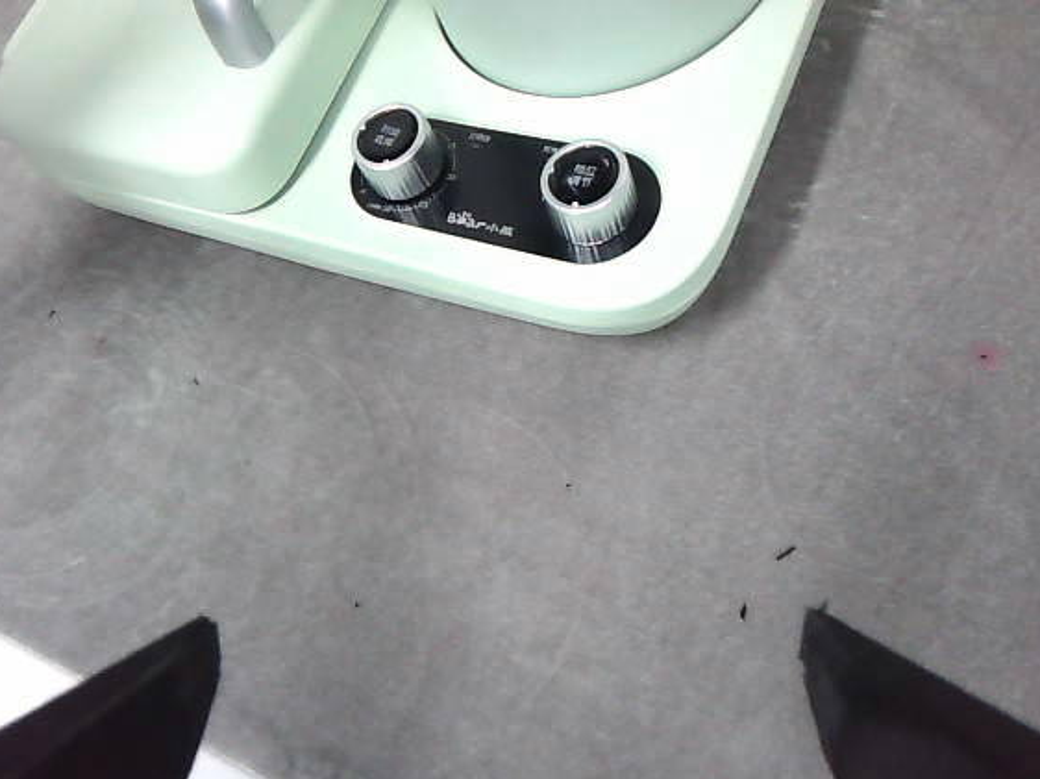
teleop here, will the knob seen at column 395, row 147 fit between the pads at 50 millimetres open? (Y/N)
Y
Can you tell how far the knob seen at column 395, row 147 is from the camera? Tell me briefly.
About 331 millimetres.
